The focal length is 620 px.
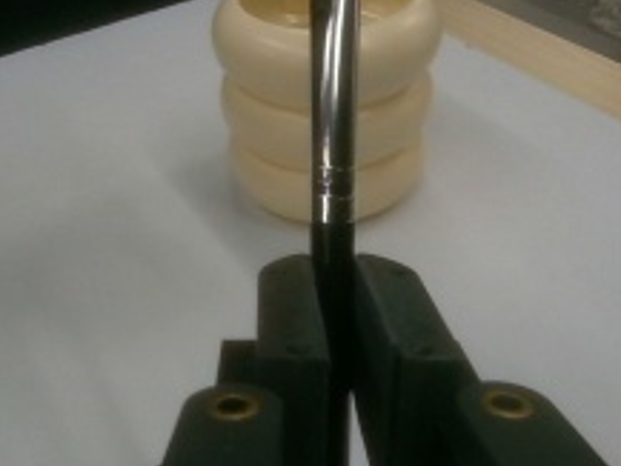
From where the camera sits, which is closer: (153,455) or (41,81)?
(153,455)

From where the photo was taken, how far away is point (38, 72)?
0.43m

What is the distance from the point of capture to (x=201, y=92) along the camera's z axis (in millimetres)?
408

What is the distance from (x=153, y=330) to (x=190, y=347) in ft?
0.06

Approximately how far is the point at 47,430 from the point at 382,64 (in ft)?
0.64

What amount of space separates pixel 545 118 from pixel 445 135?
64 mm

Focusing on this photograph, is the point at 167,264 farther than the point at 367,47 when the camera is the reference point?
Yes

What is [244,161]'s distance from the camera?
310 mm

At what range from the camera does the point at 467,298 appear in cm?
28.0

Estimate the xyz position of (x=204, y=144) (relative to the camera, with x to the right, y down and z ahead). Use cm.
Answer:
(-6.3, -5.2, 36.7)

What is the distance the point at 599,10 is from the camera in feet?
6.34

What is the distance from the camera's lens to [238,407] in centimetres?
6.6

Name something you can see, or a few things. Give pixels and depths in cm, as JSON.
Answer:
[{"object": "thin black brush", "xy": [330, 104], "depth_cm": 8.9}]

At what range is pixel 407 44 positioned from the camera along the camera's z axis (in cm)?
25.8

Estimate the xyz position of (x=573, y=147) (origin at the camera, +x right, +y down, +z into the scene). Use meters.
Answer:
(0.148, -0.048, 0.362)

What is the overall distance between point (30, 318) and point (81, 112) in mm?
168

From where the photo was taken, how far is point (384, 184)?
0.991 ft

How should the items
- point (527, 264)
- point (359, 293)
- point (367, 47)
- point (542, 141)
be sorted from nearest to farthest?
point (359, 293)
point (367, 47)
point (527, 264)
point (542, 141)
